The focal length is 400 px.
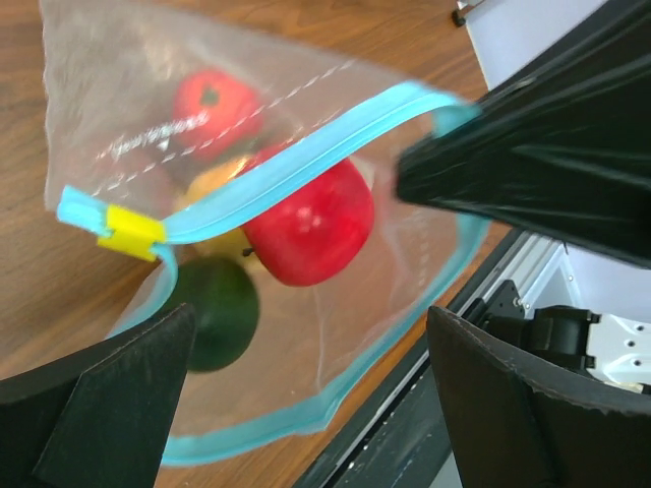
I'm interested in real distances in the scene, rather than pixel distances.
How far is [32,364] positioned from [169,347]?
19.6 cm

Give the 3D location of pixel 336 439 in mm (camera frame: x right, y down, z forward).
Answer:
(4, 193, 395)

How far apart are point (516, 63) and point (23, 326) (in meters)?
0.693

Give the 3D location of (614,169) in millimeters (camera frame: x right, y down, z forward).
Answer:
(75, -21, 104)

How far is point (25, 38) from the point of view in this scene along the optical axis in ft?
0.847

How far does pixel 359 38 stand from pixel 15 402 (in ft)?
1.524

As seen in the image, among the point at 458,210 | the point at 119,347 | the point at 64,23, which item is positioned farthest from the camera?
the point at 64,23

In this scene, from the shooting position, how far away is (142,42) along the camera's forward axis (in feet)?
0.978

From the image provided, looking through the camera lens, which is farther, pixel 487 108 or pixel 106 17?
pixel 106 17

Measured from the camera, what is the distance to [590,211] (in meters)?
0.114

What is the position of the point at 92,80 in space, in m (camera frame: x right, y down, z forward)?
(-0.170, -0.118, 0.278)

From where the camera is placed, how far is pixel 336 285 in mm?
399

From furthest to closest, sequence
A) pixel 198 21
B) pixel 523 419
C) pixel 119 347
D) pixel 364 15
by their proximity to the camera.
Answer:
pixel 364 15 → pixel 198 21 → pixel 119 347 → pixel 523 419

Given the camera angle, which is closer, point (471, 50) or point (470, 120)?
point (470, 120)

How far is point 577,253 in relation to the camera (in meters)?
0.712

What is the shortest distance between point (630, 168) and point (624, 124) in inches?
0.51

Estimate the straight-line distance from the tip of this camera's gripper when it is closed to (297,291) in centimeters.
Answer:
22.8

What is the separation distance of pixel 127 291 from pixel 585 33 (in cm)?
29.7

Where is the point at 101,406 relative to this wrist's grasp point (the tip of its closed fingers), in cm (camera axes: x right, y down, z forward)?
(-4.3, 1.1, -6.2)

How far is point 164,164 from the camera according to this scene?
11.69 inches

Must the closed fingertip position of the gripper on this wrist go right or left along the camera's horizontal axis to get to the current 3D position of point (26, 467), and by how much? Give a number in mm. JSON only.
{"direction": "left", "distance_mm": 43}

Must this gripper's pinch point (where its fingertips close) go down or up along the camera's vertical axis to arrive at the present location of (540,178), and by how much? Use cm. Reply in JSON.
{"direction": "up", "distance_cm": 4.4}

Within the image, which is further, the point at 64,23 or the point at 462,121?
the point at 64,23

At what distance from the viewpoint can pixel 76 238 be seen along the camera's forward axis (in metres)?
0.270

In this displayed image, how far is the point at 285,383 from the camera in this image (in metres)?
0.363

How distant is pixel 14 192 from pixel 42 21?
0.385 ft

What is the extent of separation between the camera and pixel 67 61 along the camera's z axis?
0.887 feet
